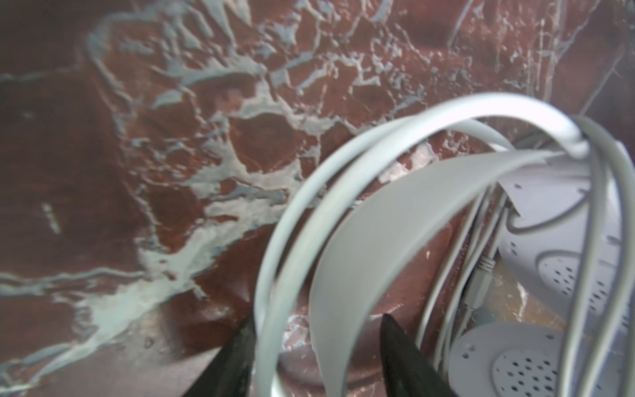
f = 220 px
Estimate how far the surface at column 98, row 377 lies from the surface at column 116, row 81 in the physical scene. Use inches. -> 3.7
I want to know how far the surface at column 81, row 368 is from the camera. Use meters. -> 0.075
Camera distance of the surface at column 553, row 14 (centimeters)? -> 13.2
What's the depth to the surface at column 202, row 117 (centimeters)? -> 7.4
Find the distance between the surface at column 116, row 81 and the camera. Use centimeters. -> 6.3
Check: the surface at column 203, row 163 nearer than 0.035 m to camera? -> no
